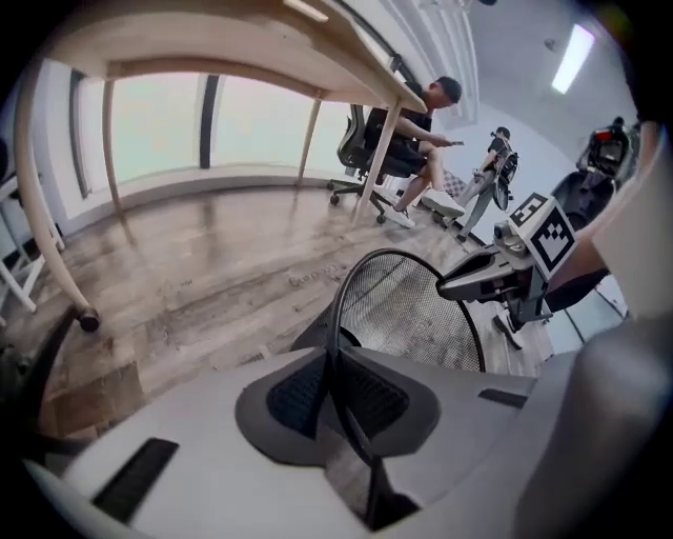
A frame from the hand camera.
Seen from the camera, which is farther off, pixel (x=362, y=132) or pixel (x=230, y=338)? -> Pixel (x=362, y=132)
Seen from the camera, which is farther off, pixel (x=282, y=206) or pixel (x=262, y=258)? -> Pixel (x=282, y=206)
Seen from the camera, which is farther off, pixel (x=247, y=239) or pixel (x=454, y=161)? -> Pixel (x=454, y=161)
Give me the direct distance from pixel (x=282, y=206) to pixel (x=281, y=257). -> 447 mm
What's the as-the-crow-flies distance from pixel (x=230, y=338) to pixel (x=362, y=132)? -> 1357 mm
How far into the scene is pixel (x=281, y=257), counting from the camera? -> 566 mm
